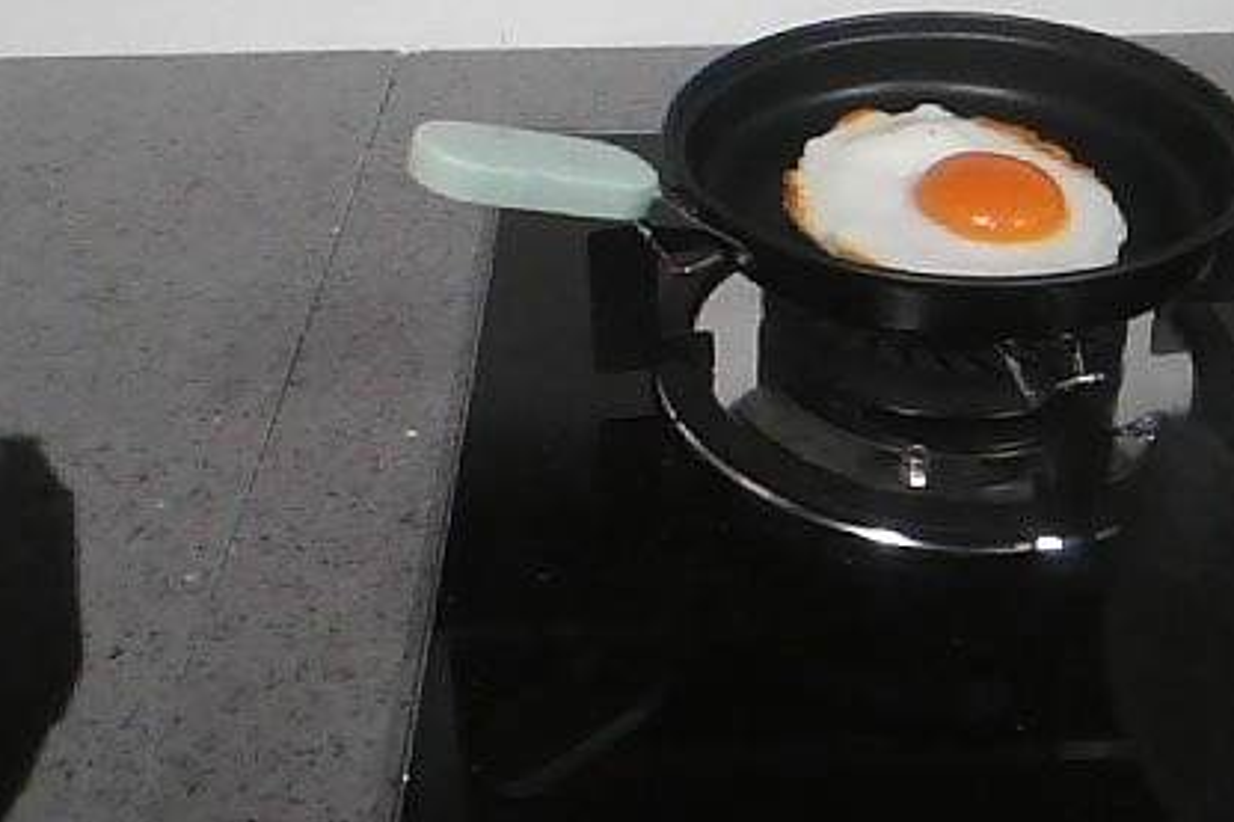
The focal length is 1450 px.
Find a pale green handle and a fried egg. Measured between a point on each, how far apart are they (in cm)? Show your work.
Pale green handle: at (535, 170), depth ≈ 34.6 cm
Fried egg: at (924, 191), depth ≈ 41.5 cm
Offset across the image ≈ 10.6 cm
Depth offset = 41.5 − 34.6 = 6.9 cm
Straight-line distance = √(offset across the image² + depth offset²) = √(10.6² + 6.9²) = 12.6 cm
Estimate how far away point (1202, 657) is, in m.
0.091
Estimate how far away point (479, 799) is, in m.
0.330
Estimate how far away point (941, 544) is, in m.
0.387
